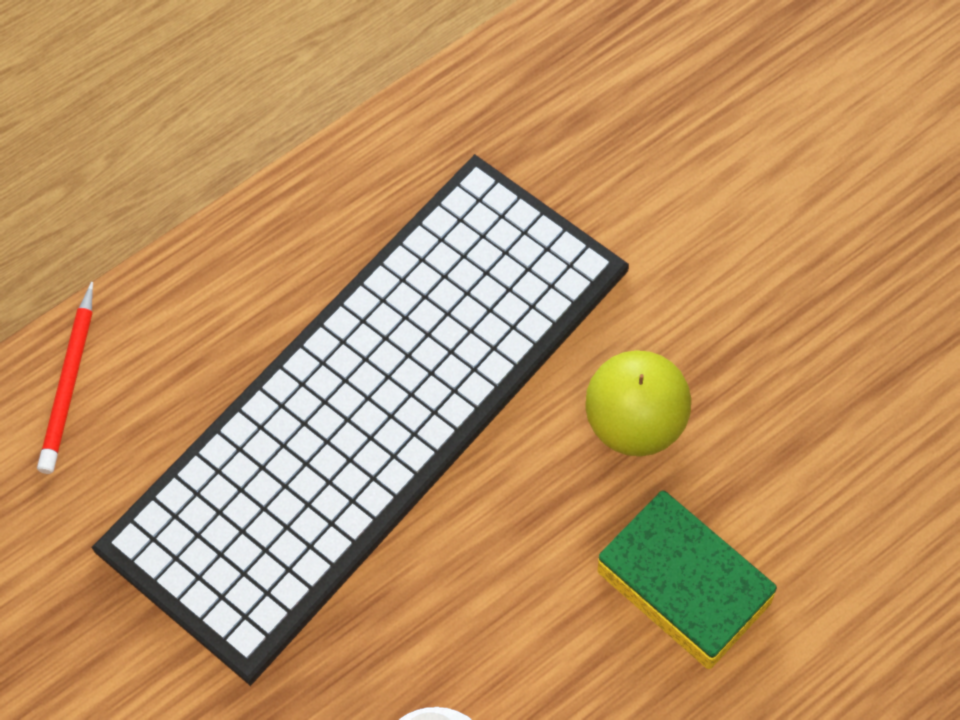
<question>Does the keyboard at (x=359, y=417) fall at a range of less than 2000mm from the camera? Return a boolean.</question>
<answer>true</answer>
<question>Can you tell how far the pen at (x=66, y=385) is from the camera? Answer in millimetres. No need to be exact.</question>
<answer>Depth: 1211mm.</answer>
<question>What's the distance from my viewpoint to the spot at pixel (x=827, y=646)? Answer in millimetres. No need to be exact.</question>
<answer>Roughly 1137mm.</answer>
<question>The sponge at (x=686, y=579) is how far from the camera? Answer in millimetres. No need to be exact.</question>
<answer>It's 1126mm away.</answer>
<question>The pen at (x=66, y=385) is how far from the sponge at (x=686, y=579)? Answer in millimetres. No need to be exact.</question>
<answer>Around 406mm.</answer>
<question>is the spot at pixel (x=702, y=475) closer than 900mm to the camera
Return a boolean.</question>
<answer>false</answer>
